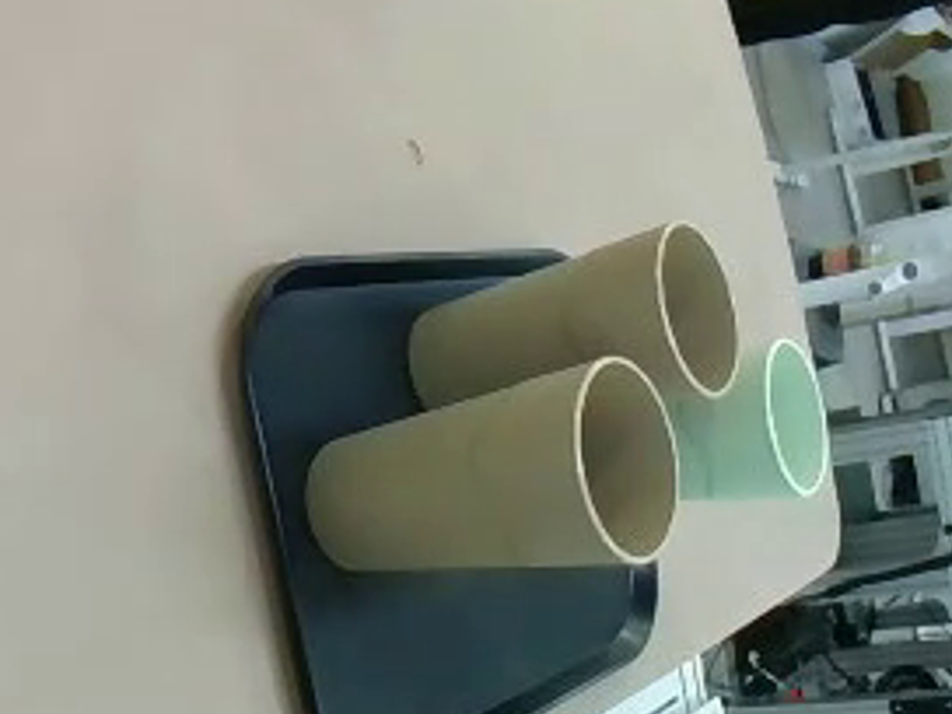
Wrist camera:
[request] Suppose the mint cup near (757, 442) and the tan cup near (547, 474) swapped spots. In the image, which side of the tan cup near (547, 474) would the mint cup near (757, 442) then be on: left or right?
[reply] left
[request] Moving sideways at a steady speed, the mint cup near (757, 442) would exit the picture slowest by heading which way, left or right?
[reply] left
